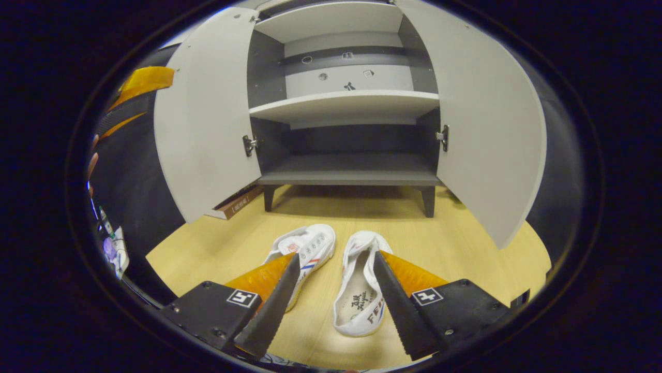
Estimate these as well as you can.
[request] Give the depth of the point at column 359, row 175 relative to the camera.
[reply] About 15 cm.
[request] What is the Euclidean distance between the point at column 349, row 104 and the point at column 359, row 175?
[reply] About 9 cm.
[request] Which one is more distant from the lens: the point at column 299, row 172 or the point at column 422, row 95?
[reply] The point at column 299, row 172.
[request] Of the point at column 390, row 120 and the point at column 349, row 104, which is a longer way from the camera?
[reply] The point at column 390, row 120.
